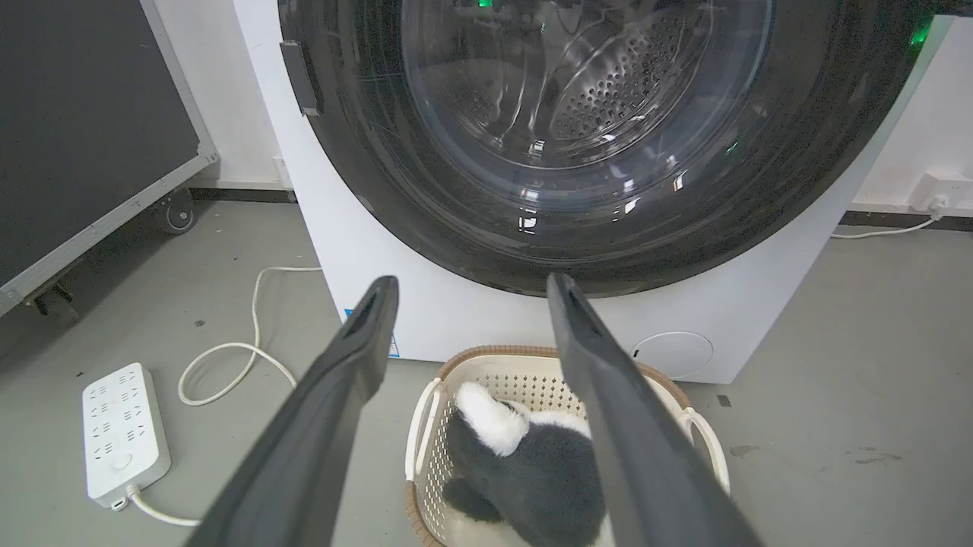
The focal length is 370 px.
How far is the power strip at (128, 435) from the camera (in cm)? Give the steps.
Actual size ~ 11.3 cm
Opposite edges: (84, 446), (162, 428)
Apparent size = sqrt((162 - 84)**2 + (446 - 428)**2) = 80 px
Depth = focal length * actual size / apparent size = 370 * 11.3 / 80 = 52.3 cm
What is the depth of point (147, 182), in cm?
87.4
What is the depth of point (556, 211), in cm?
40.7
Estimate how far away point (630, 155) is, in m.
0.39
